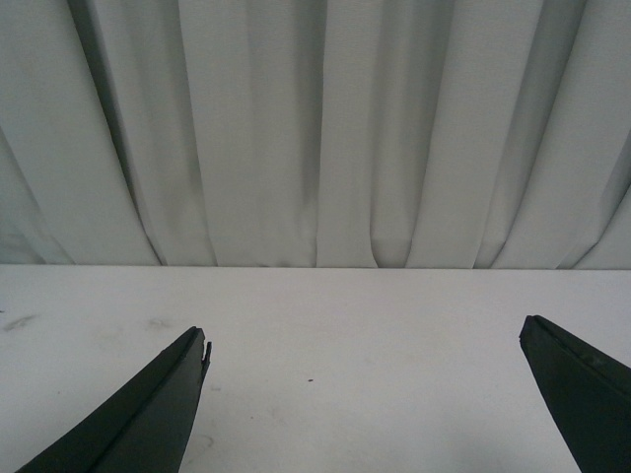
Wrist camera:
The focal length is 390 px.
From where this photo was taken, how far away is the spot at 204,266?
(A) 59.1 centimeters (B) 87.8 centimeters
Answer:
(A)
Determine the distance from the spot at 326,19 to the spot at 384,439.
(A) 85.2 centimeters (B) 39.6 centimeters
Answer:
(B)
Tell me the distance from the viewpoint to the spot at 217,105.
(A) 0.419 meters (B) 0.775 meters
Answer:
(A)
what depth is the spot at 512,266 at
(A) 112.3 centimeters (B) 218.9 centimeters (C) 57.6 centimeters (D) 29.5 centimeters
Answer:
(C)
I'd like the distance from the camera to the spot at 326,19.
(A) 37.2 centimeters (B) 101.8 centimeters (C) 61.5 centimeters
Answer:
(A)
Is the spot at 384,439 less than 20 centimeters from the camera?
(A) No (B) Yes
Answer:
(A)
